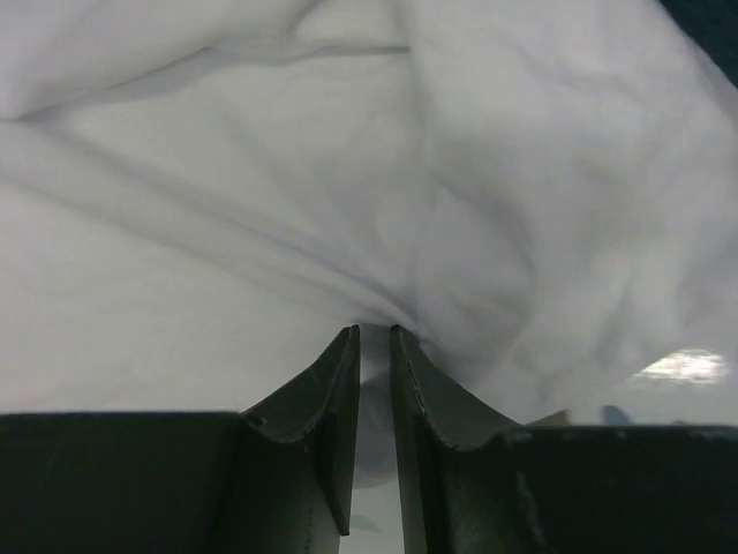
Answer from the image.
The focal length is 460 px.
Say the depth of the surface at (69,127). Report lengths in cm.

17.2 centimetres

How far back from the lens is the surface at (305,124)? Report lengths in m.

0.158 metres

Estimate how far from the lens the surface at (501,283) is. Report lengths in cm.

15.4 centimetres

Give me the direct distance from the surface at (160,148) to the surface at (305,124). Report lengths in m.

0.057 metres

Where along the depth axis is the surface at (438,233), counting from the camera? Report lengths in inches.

6.2 inches

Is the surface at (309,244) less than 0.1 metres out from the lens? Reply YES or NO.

NO

